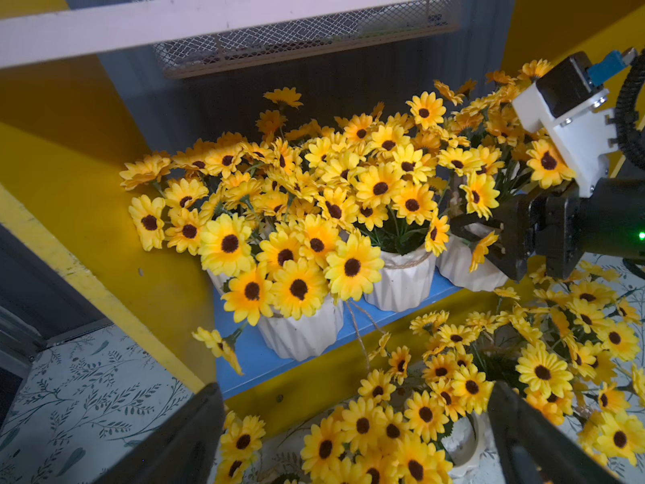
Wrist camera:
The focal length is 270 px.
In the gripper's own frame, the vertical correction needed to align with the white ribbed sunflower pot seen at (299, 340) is 10 cm down.
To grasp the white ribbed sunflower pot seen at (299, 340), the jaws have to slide left.
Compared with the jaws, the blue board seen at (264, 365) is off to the left.
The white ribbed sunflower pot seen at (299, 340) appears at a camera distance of 25 cm.
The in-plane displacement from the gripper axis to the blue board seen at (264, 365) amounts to 9 cm left and 14 cm down.
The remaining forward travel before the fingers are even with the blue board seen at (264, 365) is 13 cm.
